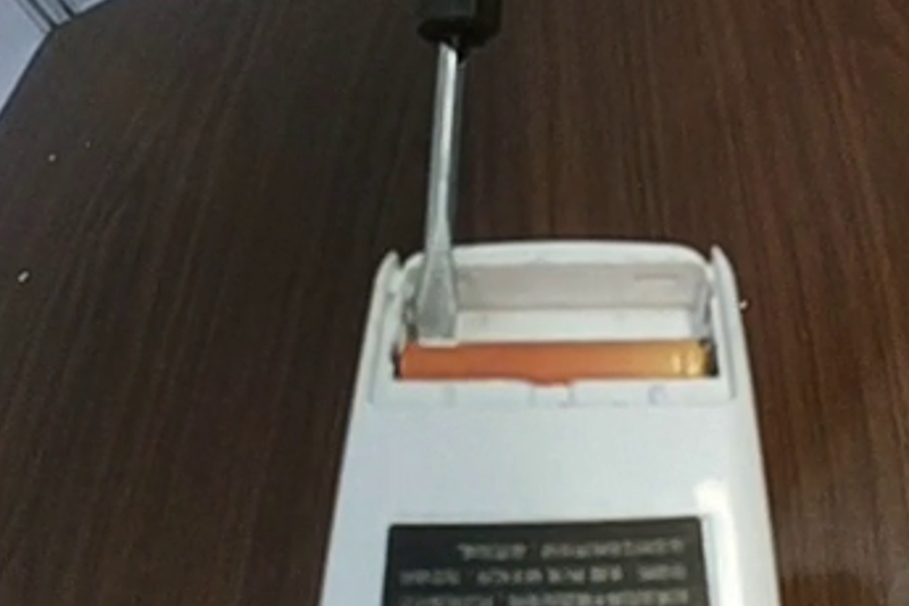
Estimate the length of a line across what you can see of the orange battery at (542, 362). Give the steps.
True size: about 4.3 cm
Endpoints: (399, 364), (709, 361)
Size in pixels = sqrt((709 - 399)^2 + (364 - 361)^2) = 310 px
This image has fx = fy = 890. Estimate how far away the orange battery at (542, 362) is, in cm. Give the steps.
Depth = focal length * true size / size in pixels = 890 * 4.3 / 310 = 12.3 cm
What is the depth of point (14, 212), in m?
0.504
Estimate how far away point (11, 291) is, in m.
0.447
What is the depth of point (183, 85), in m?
0.502
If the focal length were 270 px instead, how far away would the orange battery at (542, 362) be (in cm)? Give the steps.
Depth = focal length * true size / size in pixels = 270 * 4.3 / 310 = 3.7 cm
